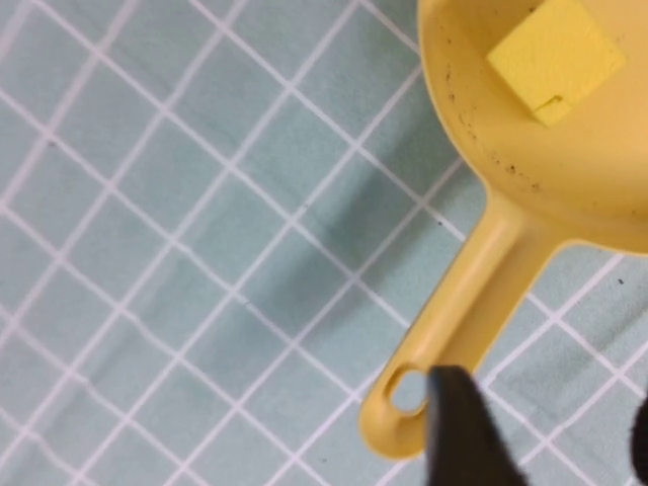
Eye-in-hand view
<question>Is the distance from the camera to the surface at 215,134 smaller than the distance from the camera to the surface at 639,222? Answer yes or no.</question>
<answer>no</answer>
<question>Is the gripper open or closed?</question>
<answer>It appears to be open.</answer>
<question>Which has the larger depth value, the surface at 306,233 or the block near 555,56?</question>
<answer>the surface at 306,233</answer>
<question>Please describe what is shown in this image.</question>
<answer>A yellow pan-like utensil with a hole in its handle holds a yellow block and rests on a blue-green surface with a grid of pale lines, while dark, blurred gripper parts appear at the lower right.</answer>
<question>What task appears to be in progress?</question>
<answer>The gripper appears to be handling a yellow pan-like utensil that contains a block.</answer>
